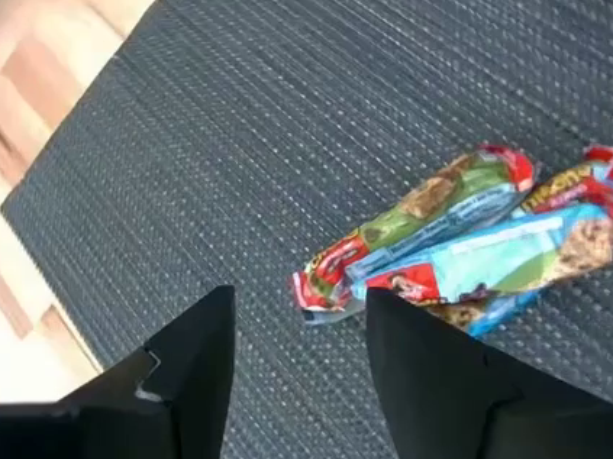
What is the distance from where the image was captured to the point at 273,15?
0.30 metres

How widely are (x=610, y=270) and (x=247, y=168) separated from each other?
0.20 meters

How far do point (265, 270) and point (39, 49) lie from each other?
278 mm

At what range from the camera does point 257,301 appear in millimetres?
281

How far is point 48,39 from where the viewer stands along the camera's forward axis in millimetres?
365

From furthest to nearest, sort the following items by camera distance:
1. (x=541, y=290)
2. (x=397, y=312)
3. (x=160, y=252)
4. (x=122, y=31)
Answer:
(x=122, y=31)
(x=160, y=252)
(x=541, y=290)
(x=397, y=312)

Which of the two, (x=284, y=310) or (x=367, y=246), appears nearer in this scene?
(x=367, y=246)

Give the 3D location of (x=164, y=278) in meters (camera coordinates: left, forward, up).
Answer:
(0.094, 0.302, -0.033)

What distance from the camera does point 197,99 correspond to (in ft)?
1.02

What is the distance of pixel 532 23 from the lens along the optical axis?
25.4cm

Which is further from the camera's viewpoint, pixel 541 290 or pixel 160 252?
pixel 160 252

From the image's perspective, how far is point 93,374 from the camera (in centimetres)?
31.0

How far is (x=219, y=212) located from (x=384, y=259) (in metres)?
0.11

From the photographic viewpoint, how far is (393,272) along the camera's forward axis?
8.69 inches

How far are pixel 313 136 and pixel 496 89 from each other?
0.329 feet

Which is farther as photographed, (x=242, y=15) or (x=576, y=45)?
(x=242, y=15)

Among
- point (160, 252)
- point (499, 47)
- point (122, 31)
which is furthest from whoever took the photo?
point (122, 31)

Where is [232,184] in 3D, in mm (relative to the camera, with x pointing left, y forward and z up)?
(48, 296, 29)

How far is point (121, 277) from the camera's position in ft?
1.03

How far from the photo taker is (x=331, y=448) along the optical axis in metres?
0.26

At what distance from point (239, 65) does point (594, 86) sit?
0.20 m

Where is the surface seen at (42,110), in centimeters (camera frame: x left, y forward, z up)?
(21.4, 35.8, 9.6)

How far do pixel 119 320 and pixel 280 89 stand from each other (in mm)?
187
